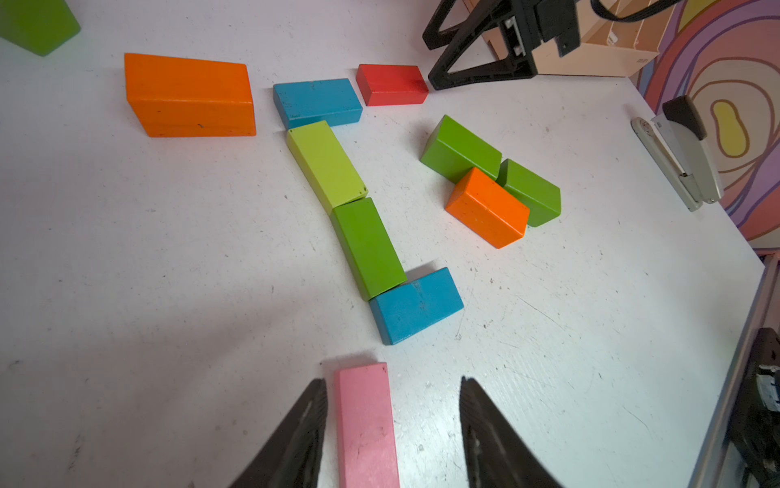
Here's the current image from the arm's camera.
Horizontally speaking, is the blue block seen at 407,309 right of the tool tip?
Answer: Yes.
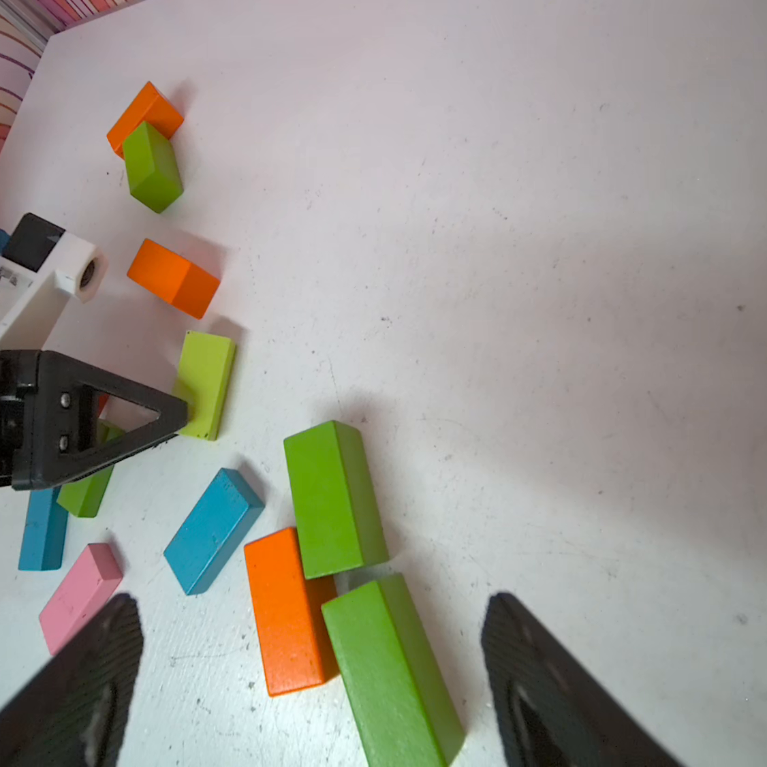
Horizontally speaking, is the pink block seen at 90,581 right of the tool tip?
Answer: No.
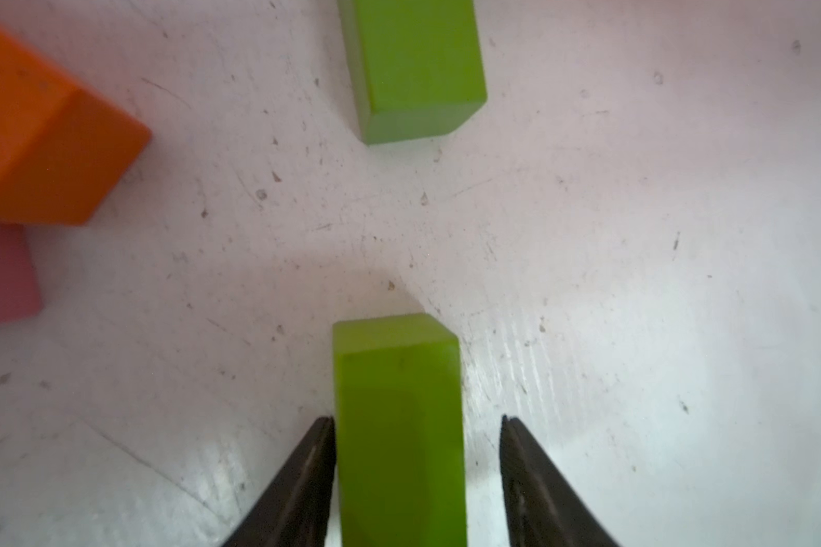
Horizontally speaking, is the orange brick seen at 26,147 right of the tool tip?
Answer: No.
